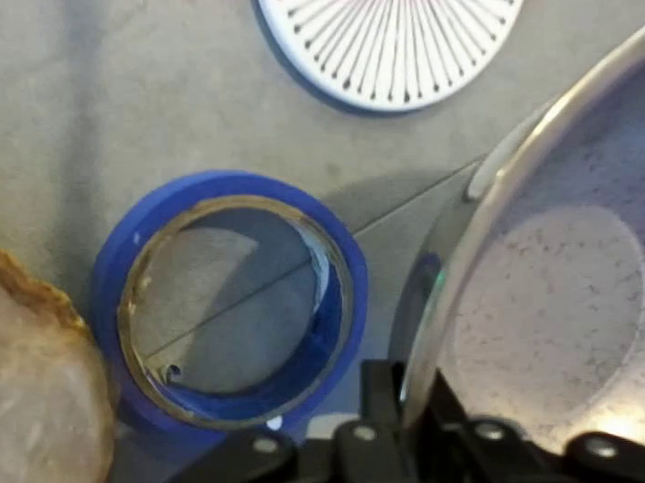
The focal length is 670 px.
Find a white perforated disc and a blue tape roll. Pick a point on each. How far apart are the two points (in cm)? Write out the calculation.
White perforated disc: pixel (390, 53), depth ≈ 23.4 cm
Blue tape roll: pixel (304, 381), depth ≈ 25.5 cm
Offset across the image ≈ 11.9 cm
Depth offset = 25.5 − 23.4 = 2.1 cm
Distance = √(offset across the image² + depth offset²) = √(11.9² + 2.1²) = 12.1 cm
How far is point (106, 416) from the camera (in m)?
0.200
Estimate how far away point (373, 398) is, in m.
0.144
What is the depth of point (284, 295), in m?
0.258
